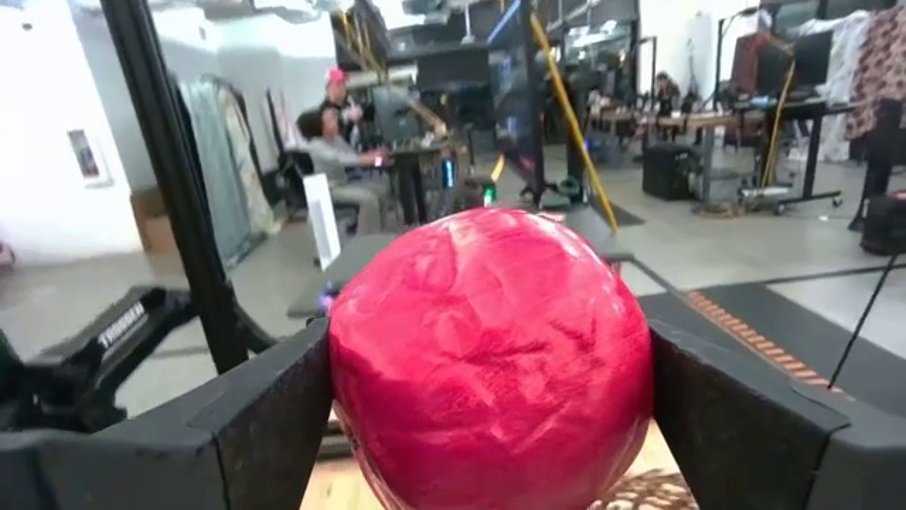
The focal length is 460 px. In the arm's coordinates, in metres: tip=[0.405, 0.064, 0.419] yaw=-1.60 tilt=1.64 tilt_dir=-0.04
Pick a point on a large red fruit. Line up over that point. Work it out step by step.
Large red fruit: at (489, 353)
Spot straight below the gripper: (494, 336)
Gap right in the image ≈ -0.002 m
Gap up in the image ≈ -0.024 m
Image right, in the arm's axes = (cos(yaw), sin(yaw)) = (cos(-1.60), sin(-1.60)) = (-0.029, -1.000)
Image up, in the arm's axes = (-sin(yaw), cos(yaw)) = (1.000, -0.029)
Move = gap right × image right + gap up × image up = -0.002 × (-0.029, -1.000) + (-0.024) × (1.000, -0.029) = (-0.024, 0.003) m
Goal = tip + move = (0.405, 0.064) + (-0.024, 0.003) = (0.381, 0.067) m
Distance to move = √((-0.024)² + 0.003²) = 0.024 m
Lined up before moving (within 0.02 m)? 0.024 ≥ 0.02, so no
